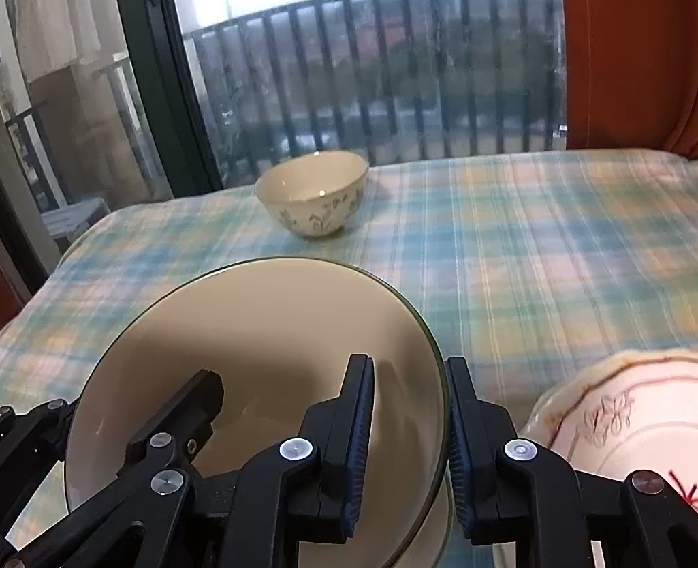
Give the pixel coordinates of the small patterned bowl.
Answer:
(313, 192)

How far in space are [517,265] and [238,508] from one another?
0.348 m

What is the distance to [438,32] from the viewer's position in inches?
22.61

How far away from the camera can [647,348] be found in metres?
0.255

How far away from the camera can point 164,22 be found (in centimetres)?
60.2

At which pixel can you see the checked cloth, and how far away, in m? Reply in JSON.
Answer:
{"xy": [613, 260], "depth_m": 0.337}

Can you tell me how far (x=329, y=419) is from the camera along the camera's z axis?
92 mm

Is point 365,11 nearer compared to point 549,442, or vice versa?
point 549,442

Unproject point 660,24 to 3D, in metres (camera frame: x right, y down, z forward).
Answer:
(0.377, -0.325, 0.339)

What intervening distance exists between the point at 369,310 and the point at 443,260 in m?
0.274

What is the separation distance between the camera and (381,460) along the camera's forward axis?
126mm

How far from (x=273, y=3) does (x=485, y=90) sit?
392 millimetres

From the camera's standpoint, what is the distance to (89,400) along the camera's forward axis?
0.402 feet

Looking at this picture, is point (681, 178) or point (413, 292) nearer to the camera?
point (413, 292)

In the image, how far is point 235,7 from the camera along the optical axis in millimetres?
595

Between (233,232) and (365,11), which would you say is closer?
(233,232)

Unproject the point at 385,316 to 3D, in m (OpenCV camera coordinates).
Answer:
(0.011, 0.010, 0.125)

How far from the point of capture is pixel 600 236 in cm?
36.9

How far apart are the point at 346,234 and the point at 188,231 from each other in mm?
230
